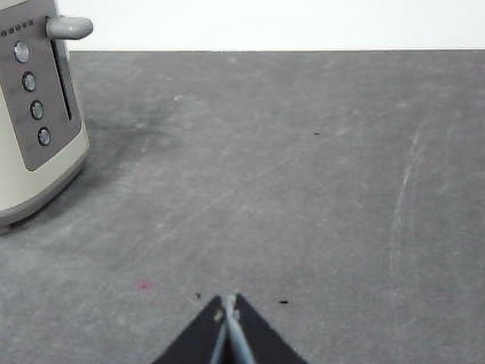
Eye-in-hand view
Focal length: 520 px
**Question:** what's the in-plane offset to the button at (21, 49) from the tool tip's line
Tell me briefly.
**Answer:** 141 mm left and 45 mm up to line up with the button at (21, 49).

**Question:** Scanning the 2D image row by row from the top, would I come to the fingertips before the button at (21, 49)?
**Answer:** No.

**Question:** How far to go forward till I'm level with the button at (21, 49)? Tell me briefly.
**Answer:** Estimated 264 mm.

